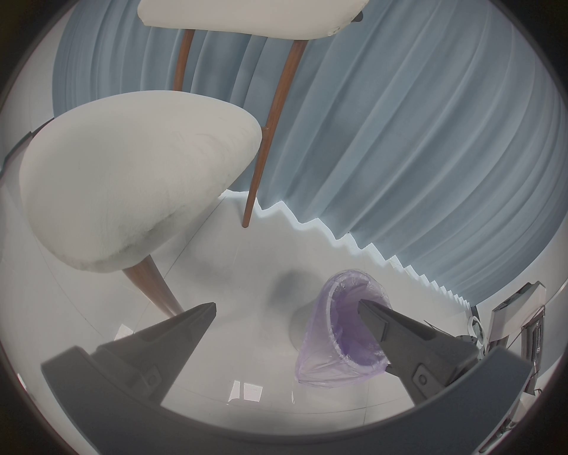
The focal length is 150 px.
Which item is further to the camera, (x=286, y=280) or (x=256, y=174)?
(x=286, y=280)

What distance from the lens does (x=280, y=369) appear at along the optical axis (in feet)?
1.131

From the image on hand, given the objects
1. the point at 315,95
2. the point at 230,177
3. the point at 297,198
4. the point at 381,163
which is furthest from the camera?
the point at 297,198

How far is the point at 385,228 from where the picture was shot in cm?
65.1

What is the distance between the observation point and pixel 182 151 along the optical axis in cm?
9.0

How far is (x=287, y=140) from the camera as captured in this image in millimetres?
458

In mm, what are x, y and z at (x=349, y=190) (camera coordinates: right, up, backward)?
(283, 161, -624)

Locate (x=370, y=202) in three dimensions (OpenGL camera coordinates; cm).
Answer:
(34.6, 10.4, -56.2)

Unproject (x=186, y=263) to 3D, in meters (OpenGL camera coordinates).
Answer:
(-0.314, -0.115, -0.439)

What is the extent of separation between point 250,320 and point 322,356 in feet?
0.843

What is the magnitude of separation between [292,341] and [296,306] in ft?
0.386

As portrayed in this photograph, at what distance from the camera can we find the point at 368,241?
737mm

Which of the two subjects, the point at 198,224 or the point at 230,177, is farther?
the point at 198,224

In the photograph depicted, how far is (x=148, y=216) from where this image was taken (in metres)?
0.066

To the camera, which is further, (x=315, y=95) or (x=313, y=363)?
(x=315, y=95)

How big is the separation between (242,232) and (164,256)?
0.296m

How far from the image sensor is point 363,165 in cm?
54.7

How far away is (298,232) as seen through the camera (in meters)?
0.715

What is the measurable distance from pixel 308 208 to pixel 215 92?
603mm

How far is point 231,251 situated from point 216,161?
18.04 inches

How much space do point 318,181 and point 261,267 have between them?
0.397 meters

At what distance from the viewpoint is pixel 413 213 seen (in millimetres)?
620

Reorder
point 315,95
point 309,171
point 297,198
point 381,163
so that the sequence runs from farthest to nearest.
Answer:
point 297,198 > point 309,171 > point 381,163 > point 315,95
